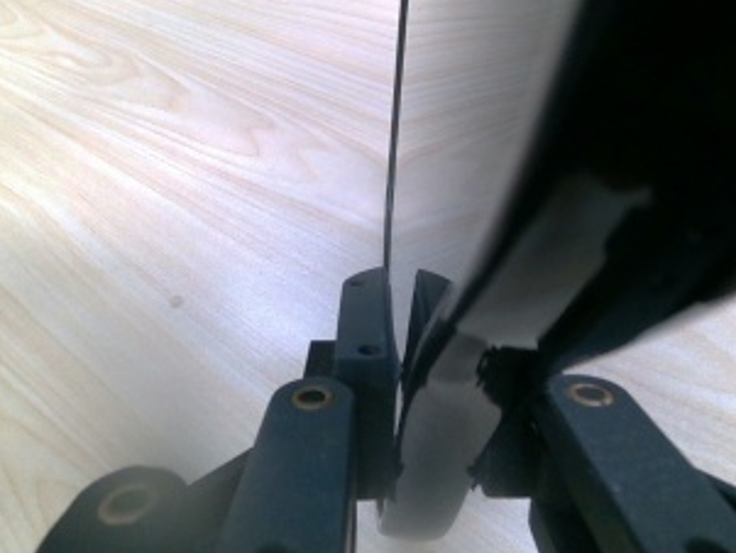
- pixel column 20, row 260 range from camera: 259 millimetres
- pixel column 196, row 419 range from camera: 195 millimetres
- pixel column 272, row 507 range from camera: 53 millimetres
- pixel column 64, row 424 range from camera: 202 millimetres
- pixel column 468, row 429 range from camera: 79 millimetres
